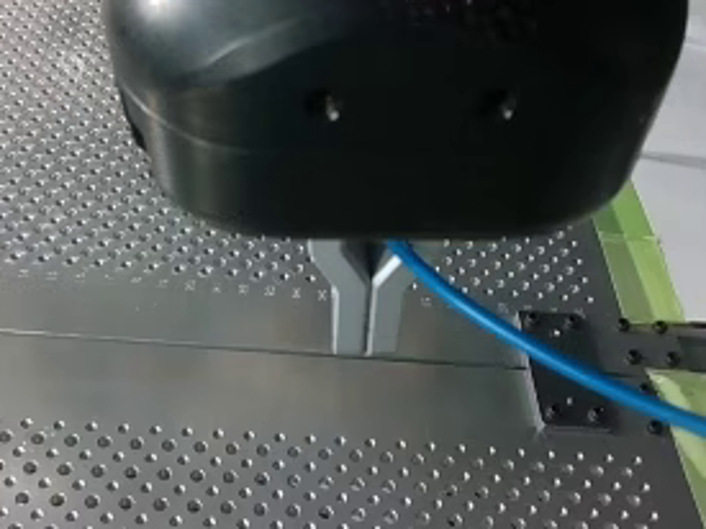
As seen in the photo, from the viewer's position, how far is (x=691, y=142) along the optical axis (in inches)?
31.32

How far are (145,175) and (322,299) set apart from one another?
19.1 cm

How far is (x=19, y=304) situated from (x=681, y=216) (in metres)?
0.558

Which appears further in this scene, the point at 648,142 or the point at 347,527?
the point at 648,142

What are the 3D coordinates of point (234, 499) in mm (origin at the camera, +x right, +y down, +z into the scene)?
(-72, 143, 466)

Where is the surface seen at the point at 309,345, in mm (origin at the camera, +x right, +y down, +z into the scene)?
(-31, 58, 554)

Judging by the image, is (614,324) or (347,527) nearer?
(347,527)

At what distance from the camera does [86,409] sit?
492mm

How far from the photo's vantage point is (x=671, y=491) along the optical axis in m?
0.520

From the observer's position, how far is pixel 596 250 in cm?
66.6

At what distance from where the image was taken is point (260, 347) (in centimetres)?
54.6

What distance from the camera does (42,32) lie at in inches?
29.93

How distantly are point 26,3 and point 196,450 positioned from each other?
0.541 metres

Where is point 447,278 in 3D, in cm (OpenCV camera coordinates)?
(7.5, 1.1, 62.1)

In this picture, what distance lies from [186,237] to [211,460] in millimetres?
194

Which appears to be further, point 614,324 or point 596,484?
point 614,324

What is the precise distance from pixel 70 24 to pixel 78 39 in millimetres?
29

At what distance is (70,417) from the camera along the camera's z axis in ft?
1.596

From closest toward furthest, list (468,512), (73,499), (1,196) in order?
(73,499)
(468,512)
(1,196)

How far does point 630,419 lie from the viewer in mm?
554

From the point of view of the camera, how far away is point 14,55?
28.76 inches

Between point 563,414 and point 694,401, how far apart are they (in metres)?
0.100

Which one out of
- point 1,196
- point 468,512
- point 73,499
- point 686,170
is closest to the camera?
point 73,499
